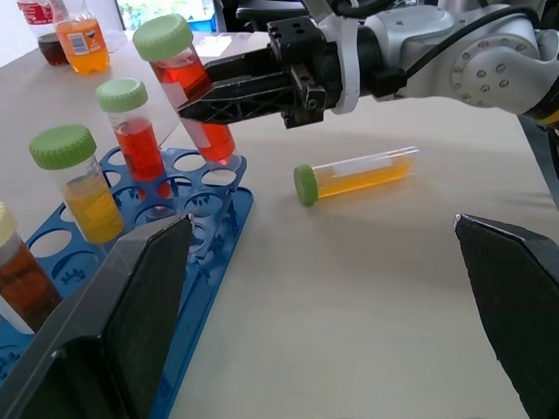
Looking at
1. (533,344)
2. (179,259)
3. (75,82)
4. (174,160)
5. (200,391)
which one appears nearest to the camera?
(533,344)

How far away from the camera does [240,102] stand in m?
0.26

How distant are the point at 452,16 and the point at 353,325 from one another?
220mm

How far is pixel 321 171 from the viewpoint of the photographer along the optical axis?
34.2 cm

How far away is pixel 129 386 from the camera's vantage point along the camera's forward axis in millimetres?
66

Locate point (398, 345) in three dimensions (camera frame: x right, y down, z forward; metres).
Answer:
(0.076, 0.086, 0.245)

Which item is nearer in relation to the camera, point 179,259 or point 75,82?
point 179,259

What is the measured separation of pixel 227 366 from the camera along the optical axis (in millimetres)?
250

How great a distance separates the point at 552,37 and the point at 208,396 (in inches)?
12.51

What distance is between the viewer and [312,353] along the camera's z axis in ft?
0.82

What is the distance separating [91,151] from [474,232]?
0.22m

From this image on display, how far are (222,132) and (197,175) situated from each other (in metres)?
0.05

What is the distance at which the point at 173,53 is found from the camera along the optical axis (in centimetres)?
23.6

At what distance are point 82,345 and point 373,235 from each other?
28.2 centimetres

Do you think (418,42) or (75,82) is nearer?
(418,42)

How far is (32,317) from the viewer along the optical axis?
0.733ft

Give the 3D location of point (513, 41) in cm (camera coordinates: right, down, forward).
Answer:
(14.7, -10.6, 23.6)

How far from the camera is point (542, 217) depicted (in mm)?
313

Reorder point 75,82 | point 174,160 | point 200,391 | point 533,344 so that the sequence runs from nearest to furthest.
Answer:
point 533,344 < point 200,391 < point 174,160 < point 75,82

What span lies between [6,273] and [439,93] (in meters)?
0.29

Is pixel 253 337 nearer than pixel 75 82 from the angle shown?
Yes

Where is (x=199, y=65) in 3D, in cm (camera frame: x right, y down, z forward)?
(-5.1, -9.3, 25.3)

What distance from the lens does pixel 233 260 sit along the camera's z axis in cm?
31.9
